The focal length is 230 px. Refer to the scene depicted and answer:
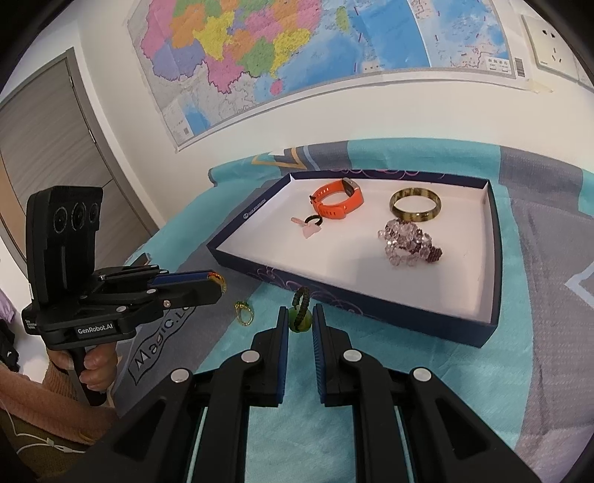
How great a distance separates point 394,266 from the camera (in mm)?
186

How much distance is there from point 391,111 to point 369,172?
125 millimetres

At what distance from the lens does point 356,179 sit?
29.2 cm

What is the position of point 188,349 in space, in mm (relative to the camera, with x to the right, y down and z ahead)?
(-111, 93, 195)

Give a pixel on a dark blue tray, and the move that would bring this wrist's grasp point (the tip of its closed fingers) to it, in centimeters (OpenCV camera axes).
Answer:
(356, 303), offset (4.0, -0.4, 2.5)

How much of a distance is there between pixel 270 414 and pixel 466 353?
139 millimetres

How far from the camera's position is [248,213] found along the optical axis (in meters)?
0.310

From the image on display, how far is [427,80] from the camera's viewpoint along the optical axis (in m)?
0.210

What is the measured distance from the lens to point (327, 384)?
0.225 ft

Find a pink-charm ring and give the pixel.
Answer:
(312, 225)

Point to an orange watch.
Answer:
(336, 199)

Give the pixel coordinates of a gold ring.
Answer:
(243, 314)

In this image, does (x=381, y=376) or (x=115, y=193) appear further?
(x=115, y=193)

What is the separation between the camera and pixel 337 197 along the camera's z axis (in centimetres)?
30.1

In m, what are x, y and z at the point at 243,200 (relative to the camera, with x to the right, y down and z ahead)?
(-0.105, -0.108, 0.417)

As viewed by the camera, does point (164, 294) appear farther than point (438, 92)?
No

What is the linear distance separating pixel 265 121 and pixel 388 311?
1.457 ft

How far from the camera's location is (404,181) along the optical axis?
25.0 centimetres

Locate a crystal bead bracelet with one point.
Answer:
[408, 245]

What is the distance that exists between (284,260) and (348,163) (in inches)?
9.10

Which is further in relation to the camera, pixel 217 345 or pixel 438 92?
pixel 438 92

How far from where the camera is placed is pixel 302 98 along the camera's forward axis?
33.9 centimetres

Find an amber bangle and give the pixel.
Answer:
(415, 205)
